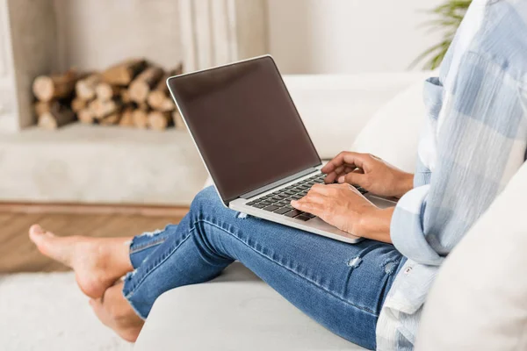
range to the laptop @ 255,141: 1.81 meters.
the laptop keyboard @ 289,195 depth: 1.75 meters.
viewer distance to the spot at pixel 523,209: 1.26 meters.
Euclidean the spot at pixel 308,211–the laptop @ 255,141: 0.24 meters.
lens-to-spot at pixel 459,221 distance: 1.41 meters.
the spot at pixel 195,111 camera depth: 1.74 meters.
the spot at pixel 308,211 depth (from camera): 1.62 meters.
